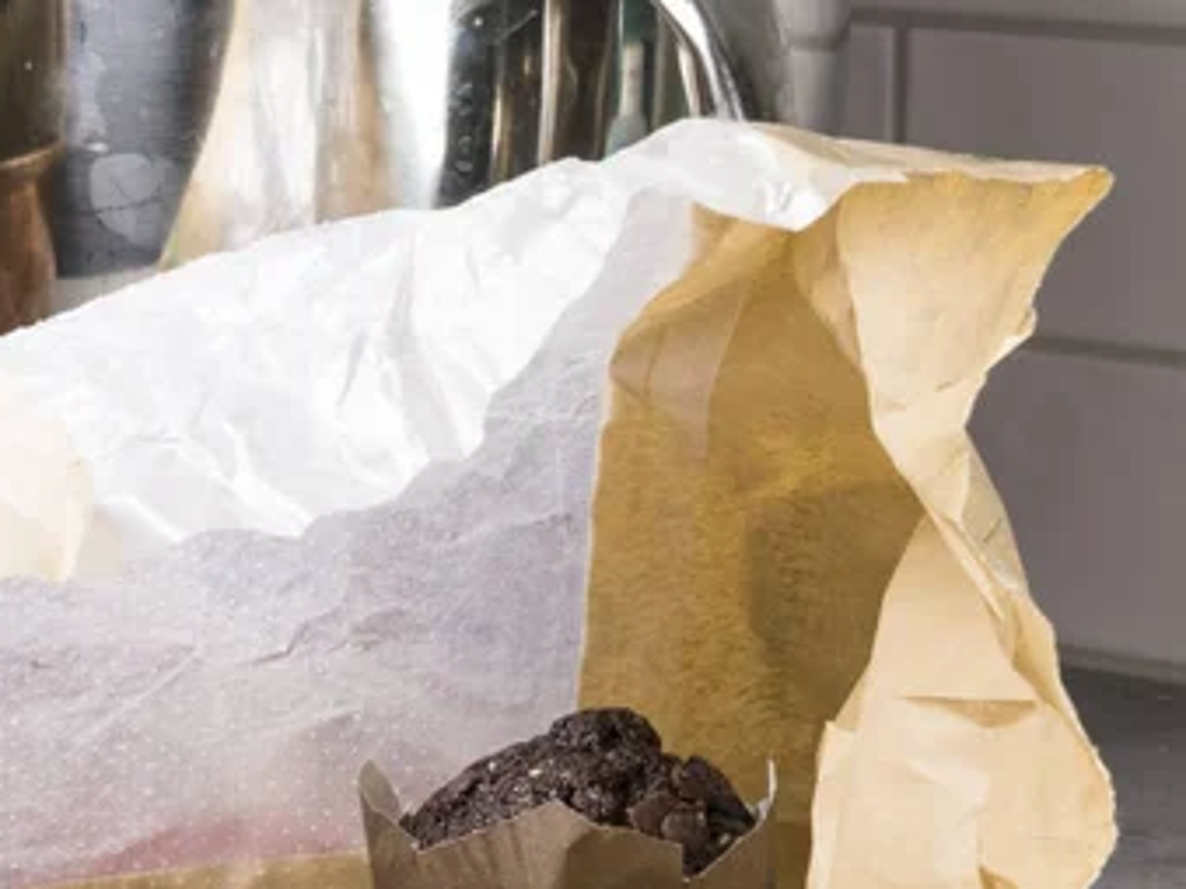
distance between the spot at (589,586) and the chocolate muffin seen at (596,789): 9 cm
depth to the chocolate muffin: 91 cm
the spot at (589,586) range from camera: 99 cm
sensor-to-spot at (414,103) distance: 99 cm
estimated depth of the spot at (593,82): 101 cm
